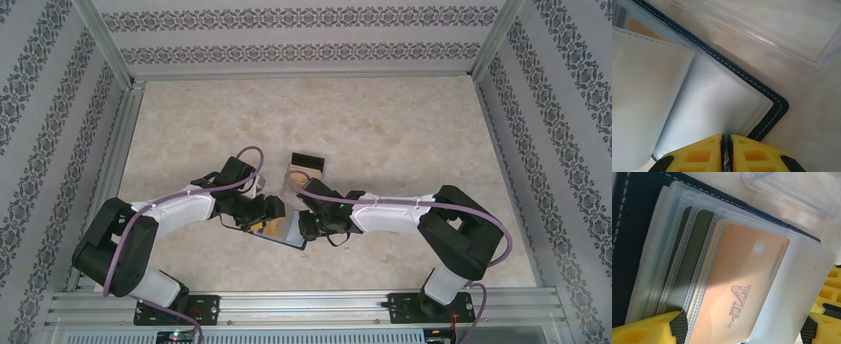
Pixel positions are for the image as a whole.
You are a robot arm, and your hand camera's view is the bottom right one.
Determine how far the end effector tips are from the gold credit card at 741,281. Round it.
2 centimeters
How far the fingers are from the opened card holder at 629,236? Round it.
7 centimeters
